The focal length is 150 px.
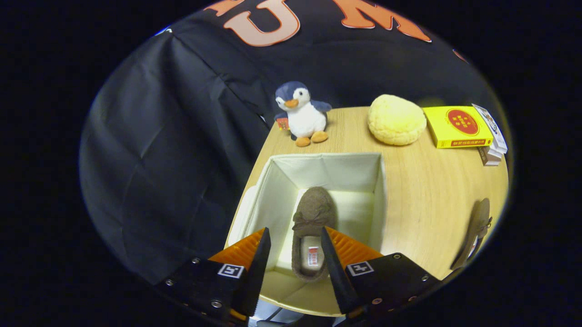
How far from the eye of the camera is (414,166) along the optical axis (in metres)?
0.290

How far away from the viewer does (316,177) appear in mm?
287

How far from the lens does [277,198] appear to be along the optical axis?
27.8cm

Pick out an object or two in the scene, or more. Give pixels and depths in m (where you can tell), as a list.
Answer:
- open cream fabric storage box [281, 190]: 0.289 m
- round yellow cushion [396, 119]: 0.273 m
- yellow carton [457, 126]
- plush penguin [303, 113]: 0.393 m
- bow [313, 218]: 0.261 m

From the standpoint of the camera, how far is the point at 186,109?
1.791ft

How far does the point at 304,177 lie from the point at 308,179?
0.010 metres

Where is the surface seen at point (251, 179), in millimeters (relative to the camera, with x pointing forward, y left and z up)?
(503, 152, -41)

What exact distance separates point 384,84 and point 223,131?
0.802 m

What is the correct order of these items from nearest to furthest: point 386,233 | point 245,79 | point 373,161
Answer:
1. point 373,161
2. point 386,233
3. point 245,79

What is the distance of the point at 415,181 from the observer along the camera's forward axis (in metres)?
0.272

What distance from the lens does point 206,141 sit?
2.204ft

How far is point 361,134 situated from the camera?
0.414 metres

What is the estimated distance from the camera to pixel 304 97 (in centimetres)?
35.4

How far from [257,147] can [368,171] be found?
2.520ft

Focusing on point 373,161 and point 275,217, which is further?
point 275,217

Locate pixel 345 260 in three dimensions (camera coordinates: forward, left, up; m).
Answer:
(0.082, -0.035, -0.073)

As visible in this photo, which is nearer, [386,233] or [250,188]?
[386,233]

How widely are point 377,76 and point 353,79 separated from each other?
0.332 feet
